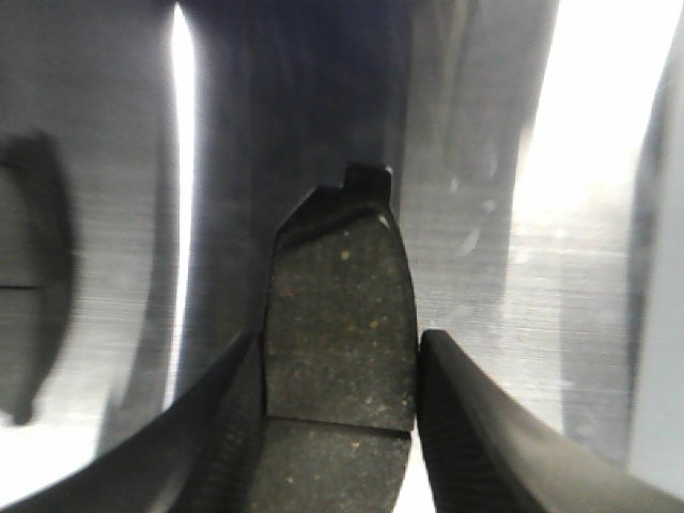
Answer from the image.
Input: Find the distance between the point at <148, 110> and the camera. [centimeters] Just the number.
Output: 21.8
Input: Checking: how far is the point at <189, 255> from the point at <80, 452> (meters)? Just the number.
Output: 0.104
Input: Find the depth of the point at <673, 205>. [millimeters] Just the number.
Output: 207
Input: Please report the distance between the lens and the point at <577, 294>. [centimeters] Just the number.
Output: 22.3
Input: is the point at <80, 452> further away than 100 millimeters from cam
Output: yes
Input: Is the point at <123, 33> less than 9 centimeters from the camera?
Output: no
